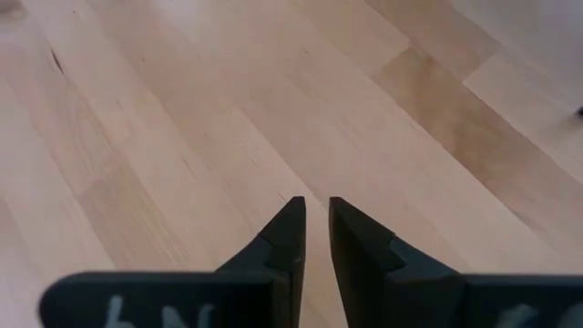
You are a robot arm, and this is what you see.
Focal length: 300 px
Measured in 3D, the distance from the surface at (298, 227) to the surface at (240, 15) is 233 mm.
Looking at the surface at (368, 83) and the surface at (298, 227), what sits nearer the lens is the surface at (298, 227).
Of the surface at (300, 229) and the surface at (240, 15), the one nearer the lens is the surface at (300, 229).
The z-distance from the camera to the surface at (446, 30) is 232 mm.
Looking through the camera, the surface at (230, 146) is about 221 mm away.
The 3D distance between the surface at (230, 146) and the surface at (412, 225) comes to 138 mm.
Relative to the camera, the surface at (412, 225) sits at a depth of 192 mm.
